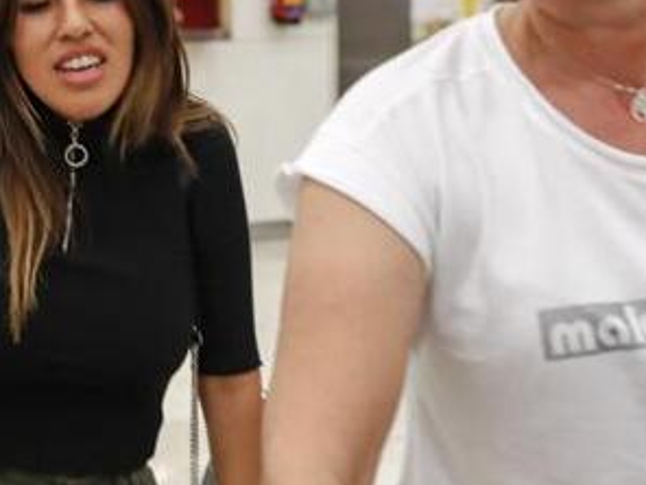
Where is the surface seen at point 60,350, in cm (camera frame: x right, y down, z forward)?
(-35, 15, 289)

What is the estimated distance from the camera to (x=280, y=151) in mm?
11746

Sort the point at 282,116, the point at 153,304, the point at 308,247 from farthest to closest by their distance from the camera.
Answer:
the point at 282,116 > the point at 153,304 > the point at 308,247

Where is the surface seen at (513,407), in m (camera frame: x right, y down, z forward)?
(0.15, 0.13, 1.66)

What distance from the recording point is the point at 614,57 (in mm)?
1725

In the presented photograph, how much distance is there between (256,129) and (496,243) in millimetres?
10096

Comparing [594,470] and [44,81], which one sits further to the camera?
[44,81]

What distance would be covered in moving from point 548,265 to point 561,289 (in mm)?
21

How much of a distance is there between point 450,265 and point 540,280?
7cm

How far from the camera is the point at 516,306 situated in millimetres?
1630

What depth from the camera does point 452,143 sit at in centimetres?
165

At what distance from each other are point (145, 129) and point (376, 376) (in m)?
1.45

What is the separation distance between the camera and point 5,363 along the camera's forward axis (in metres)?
2.89

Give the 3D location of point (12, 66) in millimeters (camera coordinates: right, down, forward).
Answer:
(-440, -248, 3009)

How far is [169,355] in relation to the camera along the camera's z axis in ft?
9.65

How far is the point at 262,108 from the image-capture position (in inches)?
461

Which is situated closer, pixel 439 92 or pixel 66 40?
pixel 439 92

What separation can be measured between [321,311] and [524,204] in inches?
7.3

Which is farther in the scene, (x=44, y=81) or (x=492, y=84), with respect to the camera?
(x=44, y=81)

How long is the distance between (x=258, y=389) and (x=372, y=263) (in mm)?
1540

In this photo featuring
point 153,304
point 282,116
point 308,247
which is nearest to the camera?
point 308,247

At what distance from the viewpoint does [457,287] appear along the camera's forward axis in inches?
64.6

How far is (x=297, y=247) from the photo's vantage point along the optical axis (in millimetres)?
1609
